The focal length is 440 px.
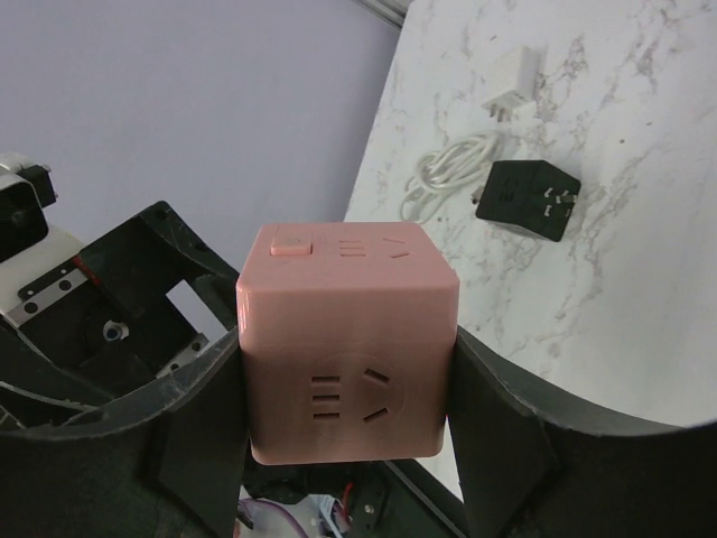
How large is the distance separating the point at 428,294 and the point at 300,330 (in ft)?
0.110

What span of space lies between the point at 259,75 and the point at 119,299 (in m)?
0.638

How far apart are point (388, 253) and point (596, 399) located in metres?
0.291

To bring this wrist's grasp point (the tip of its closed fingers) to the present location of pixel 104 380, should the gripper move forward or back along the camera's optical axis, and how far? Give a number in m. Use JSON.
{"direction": "forward", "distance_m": 0.092}

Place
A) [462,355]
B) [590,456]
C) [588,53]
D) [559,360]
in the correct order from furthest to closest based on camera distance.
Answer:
[588,53] → [559,360] → [462,355] → [590,456]

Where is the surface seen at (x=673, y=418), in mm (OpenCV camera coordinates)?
(211, 99, 289)

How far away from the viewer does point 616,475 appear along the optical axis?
0.052 meters

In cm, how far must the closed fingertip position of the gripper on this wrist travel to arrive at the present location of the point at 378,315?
3.9

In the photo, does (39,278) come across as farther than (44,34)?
No

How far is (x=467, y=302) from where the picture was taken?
1.594 ft

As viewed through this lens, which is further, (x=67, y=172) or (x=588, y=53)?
(x=67, y=172)

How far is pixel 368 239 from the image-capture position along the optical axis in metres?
0.140

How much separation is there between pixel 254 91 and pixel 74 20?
0.914ft

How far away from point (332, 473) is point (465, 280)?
299 mm

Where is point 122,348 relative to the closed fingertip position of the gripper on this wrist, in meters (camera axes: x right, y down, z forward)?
(-0.134, 0.024, 0.103)

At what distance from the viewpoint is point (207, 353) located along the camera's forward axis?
4.44 inches

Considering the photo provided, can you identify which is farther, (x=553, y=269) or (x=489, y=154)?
(x=489, y=154)

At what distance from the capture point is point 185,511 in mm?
82

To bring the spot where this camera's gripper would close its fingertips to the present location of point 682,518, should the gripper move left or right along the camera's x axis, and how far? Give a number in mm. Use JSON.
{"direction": "right", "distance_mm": 35}

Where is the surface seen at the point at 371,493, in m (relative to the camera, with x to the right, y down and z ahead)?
(0.018, 0.270, 0.526)

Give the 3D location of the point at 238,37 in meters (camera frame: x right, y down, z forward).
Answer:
(-0.205, -0.402, 0.752)

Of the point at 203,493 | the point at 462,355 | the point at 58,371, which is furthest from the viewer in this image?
the point at 58,371

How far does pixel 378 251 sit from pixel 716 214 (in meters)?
0.295

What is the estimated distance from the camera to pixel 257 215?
0.811 m

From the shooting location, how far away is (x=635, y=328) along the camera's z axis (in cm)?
32.4

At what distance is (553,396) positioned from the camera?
0.084 meters

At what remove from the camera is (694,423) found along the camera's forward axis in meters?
0.278
